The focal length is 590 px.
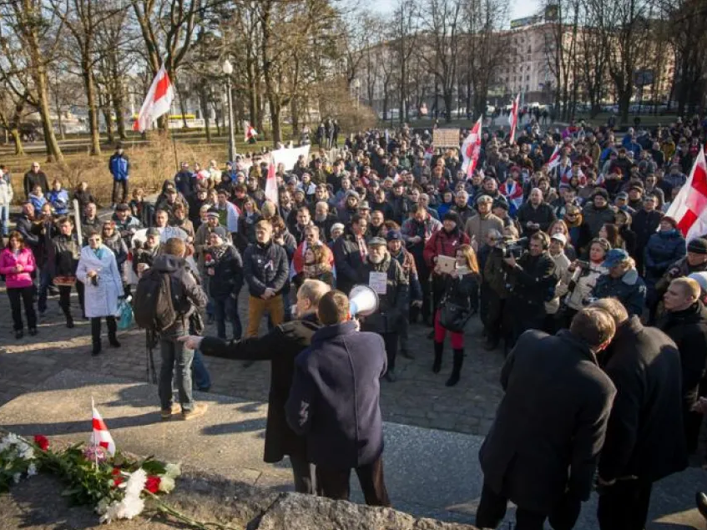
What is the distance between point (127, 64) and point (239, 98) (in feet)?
26.3

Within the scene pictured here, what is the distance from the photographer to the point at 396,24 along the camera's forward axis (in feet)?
201

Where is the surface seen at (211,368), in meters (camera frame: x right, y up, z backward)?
(-1.77, -1.29, -7.22)

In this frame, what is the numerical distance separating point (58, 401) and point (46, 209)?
4.61 meters

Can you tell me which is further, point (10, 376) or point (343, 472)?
point (10, 376)

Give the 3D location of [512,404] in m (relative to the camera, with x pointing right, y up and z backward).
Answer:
(0.90, -0.79, -3.40)

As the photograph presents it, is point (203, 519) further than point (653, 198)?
No

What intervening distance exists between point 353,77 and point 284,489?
50.4 metres

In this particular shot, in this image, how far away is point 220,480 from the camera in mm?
3144

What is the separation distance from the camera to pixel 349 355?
11.3 feet

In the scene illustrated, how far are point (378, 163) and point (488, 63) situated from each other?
4238 centimetres

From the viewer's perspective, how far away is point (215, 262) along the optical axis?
758 centimetres

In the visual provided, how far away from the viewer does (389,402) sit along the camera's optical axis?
6327mm

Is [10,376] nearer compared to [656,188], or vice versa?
[10,376]

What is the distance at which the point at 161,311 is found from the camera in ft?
17.6

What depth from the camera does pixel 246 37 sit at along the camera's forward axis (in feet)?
107

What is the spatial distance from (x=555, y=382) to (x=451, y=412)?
9.95ft

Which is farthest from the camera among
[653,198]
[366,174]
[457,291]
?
[366,174]

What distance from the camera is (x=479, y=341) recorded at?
8.16m

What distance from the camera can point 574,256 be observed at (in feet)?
24.9

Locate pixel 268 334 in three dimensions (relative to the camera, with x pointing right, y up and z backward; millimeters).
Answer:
(-572, -464, -3898)

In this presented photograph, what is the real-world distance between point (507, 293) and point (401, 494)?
11.3 feet

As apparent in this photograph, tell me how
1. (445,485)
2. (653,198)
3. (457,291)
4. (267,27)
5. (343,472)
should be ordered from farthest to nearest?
(267,27)
(653,198)
(457,291)
(445,485)
(343,472)
